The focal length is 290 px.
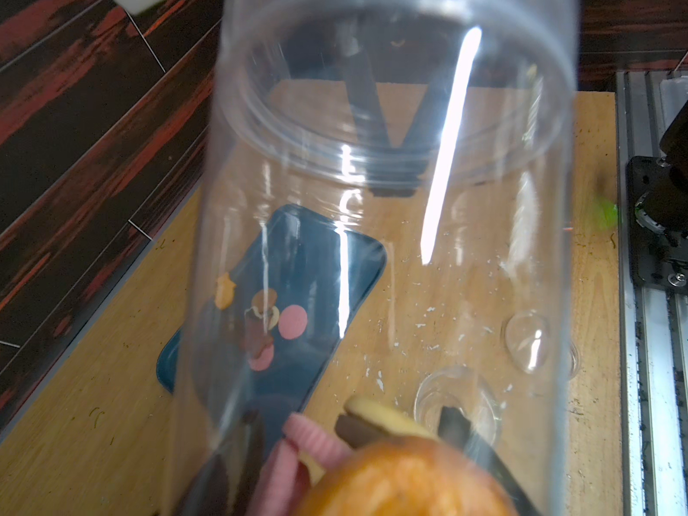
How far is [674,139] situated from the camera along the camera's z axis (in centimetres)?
29.9

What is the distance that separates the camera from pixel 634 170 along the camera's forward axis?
402mm

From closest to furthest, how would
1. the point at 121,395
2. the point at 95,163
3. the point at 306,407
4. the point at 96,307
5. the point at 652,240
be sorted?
the point at 306,407 < the point at 652,240 < the point at 121,395 < the point at 95,163 < the point at 96,307

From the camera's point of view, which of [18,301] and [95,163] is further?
[95,163]

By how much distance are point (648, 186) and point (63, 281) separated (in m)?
0.850

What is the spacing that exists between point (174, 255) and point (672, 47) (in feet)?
2.912

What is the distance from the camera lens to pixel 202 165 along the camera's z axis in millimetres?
628

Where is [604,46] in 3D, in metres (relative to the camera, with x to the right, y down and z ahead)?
(0.449, -0.342, 0.498)

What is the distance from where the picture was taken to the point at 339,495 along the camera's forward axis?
57mm

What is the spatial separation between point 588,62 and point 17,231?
93.5 cm

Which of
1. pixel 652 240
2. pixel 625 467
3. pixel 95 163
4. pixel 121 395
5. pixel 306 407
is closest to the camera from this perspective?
pixel 306 407

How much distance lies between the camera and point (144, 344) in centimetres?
42.9

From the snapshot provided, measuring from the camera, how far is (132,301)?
47.4 cm

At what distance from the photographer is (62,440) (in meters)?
0.380

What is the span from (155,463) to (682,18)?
0.943 m

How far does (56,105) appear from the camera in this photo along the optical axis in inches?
15.81

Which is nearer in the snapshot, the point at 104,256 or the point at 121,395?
the point at 121,395

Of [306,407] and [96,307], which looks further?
[96,307]

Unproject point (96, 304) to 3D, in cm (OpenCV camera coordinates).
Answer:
(-41.9, 7.3, 49.5)

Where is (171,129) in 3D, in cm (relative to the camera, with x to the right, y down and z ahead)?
(-32.4, -22.6, 55.3)

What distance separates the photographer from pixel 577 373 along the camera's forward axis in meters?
0.311

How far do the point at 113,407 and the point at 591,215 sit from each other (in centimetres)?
69.4

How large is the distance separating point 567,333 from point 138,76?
2.337 ft
